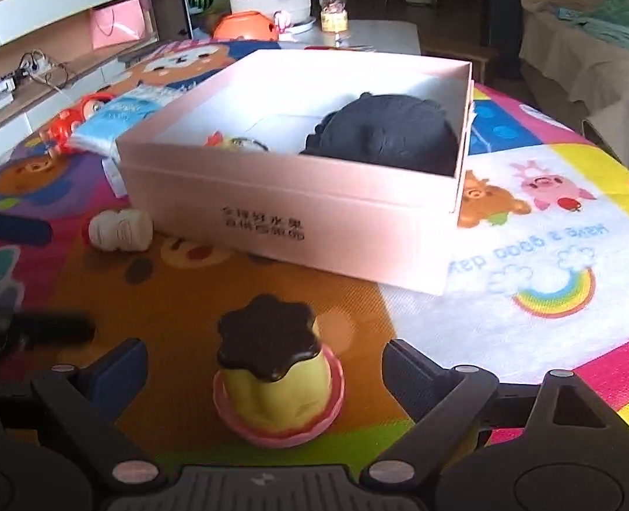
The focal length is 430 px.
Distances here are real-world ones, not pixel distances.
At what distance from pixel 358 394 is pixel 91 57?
243.0 cm

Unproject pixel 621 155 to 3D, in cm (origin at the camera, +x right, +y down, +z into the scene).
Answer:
(64.3, -19.6, 72.0)

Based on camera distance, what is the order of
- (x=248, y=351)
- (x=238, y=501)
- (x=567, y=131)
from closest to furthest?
(x=238, y=501) → (x=248, y=351) → (x=567, y=131)

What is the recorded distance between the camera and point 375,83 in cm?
33.7

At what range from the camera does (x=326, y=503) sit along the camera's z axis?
52 mm

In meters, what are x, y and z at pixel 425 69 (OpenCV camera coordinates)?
(0.091, -0.146, 0.317)

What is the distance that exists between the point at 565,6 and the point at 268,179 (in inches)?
70.75

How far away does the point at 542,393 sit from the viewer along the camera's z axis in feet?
0.258

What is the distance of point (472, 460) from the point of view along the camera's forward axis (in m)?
0.060

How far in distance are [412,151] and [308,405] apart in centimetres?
13.3

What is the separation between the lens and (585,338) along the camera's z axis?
181 mm

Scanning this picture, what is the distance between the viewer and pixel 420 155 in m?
0.213

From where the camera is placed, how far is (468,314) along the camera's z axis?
205 millimetres

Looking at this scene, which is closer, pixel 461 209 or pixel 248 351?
pixel 248 351

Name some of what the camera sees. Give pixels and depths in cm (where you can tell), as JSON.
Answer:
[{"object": "pink box", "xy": [287, 203], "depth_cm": 21.3}, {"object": "pudding toy", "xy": [274, 379], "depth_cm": 13.9}, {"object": "sofa", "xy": [618, 52]}, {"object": "white plush toy", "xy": [120, 229], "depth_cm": 24.5}]

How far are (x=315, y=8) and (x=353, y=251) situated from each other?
4.089ft

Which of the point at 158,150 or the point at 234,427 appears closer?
the point at 234,427

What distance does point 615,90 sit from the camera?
29.93 inches
